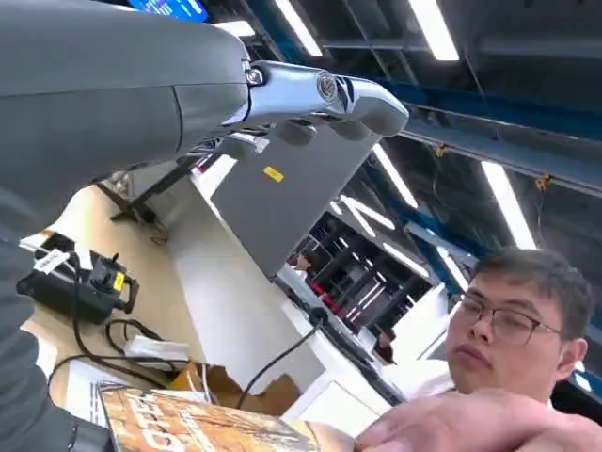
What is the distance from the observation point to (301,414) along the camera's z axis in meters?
0.393

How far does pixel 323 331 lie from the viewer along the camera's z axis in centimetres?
45.8

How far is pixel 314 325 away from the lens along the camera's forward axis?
1.518 feet

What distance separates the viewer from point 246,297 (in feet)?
2.789

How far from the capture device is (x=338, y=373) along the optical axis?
39.8cm

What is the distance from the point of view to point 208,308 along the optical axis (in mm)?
909

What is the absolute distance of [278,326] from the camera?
74.3cm

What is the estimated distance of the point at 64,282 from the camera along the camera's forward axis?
0.548 metres

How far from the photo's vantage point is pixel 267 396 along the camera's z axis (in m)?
0.646
